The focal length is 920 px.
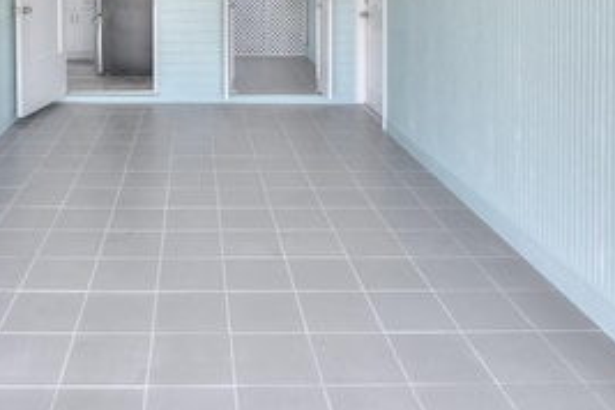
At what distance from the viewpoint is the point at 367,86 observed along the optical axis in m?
8.53

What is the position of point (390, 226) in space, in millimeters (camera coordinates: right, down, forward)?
(409, 102, 4783)

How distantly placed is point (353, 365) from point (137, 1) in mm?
7646

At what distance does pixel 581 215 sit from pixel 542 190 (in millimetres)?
427

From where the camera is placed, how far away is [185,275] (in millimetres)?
3947

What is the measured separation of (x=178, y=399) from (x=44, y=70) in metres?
5.53

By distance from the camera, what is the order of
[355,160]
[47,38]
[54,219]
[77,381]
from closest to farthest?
1. [77,381]
2. [54,219]
3. [355,160]
4. [47,38]

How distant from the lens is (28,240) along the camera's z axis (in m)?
4.34

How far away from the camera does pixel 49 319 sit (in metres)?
3.42

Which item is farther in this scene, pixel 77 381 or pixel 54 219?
pixel 54 219

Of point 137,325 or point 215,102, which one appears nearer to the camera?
point 137,325

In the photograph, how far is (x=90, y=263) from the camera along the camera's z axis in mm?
4050

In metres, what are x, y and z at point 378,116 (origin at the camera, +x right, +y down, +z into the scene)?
(0.60, -0.77, 7.94)

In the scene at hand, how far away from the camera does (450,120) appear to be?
219 inches

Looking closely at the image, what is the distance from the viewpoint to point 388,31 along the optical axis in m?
7.07

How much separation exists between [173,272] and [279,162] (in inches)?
91.5

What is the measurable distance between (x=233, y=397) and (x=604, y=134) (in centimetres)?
166

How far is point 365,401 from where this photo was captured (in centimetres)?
292

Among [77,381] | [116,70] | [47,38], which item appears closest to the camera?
[77,381]

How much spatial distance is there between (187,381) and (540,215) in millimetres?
1905

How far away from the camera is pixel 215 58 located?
8.52m

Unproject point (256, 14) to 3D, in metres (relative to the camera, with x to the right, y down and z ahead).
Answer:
(-0.67, -2.51, 11.94)
